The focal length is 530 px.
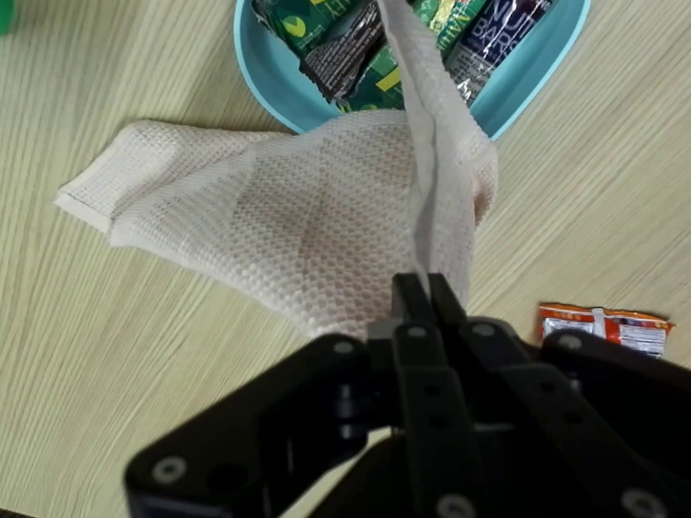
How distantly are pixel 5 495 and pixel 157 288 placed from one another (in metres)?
0.43

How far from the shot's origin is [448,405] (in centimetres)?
9.1

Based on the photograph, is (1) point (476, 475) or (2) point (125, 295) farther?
(2) point (125, 295)

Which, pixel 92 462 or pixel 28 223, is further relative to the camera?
pixel 92 462

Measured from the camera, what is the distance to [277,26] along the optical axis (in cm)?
31.1

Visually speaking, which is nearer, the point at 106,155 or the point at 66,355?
the point at 106,155

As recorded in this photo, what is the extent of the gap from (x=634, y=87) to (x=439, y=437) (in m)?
0.36

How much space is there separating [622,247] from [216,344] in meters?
0.37

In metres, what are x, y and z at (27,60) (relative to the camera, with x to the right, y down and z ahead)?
(-0.214, -0.134, 0.344)

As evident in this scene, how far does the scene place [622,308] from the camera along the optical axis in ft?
1.56

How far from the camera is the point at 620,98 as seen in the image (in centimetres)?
36.7

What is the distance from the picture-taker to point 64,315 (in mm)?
478

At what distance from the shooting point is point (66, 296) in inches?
18.26

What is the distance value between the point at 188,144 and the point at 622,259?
35.8cm

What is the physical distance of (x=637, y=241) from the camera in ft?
1.43

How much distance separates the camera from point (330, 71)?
317 millimetres

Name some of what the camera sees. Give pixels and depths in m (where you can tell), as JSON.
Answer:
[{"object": "orange-and-silver packet", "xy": [604, 329]}, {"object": "blue plate", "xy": [281, 75], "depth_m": 0.350}]

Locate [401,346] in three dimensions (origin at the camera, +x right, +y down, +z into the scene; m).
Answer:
(0.012, 0.019, 0.117)
